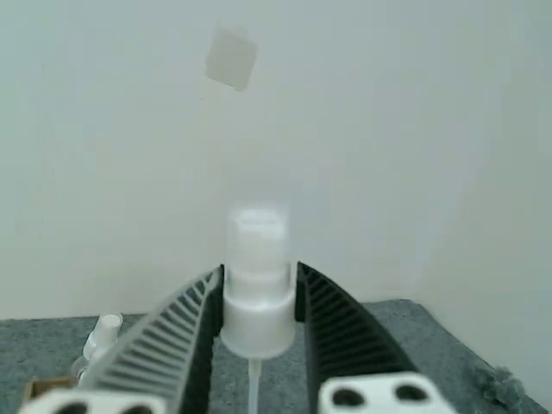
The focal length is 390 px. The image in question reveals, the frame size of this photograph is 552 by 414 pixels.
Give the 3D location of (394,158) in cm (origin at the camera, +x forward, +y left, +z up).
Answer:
(63.2, -19.5, 8.4)

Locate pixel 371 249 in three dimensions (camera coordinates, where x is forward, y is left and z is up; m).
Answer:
(0.719, -0.179, -0.073)

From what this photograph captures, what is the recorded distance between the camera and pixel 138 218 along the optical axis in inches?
20.04

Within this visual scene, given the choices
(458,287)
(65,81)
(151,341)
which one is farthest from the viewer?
(458,287)

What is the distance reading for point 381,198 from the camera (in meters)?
0.666

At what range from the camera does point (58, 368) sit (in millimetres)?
393

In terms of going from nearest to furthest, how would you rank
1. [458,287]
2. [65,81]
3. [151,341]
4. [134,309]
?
[151,341], [65,81], [134,309], [458,287]

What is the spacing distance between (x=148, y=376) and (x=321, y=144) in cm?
51.0

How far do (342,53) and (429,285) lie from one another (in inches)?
18.72

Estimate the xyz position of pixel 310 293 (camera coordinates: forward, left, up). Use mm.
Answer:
(116, -11, -25)

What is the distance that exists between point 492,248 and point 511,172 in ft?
0.422

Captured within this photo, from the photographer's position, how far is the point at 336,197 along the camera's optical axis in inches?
24.64

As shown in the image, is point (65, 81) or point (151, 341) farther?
point (65, 81)

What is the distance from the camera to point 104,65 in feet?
1.347

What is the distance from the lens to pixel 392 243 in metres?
0.736

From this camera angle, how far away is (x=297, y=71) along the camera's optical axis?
49.8 cm

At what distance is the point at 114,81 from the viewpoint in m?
0.421

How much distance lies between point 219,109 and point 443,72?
34.5cm

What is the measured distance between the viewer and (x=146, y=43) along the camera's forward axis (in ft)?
1.367

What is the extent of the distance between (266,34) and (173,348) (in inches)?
17.39

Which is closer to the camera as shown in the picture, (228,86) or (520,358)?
(228,86)

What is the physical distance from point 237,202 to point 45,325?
0.275m

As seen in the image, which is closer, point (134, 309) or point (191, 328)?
point (191, 328)
